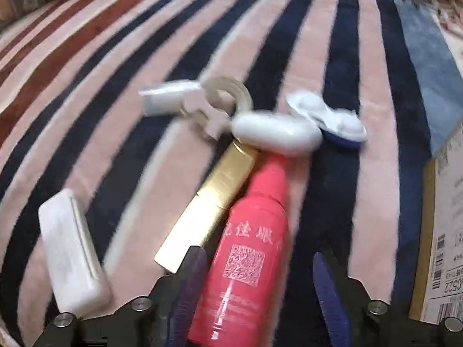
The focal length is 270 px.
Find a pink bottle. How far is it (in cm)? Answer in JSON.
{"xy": [247, 264], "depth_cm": 11.5}
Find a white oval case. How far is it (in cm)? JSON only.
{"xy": [276, 133], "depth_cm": 15.7}
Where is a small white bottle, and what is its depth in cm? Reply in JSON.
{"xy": [168, 96], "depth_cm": 18.7}
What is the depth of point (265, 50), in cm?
24.1
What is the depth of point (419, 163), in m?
0.17
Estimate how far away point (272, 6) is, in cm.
29.9
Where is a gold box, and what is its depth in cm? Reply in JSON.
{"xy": [208, 210], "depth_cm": 14.7}
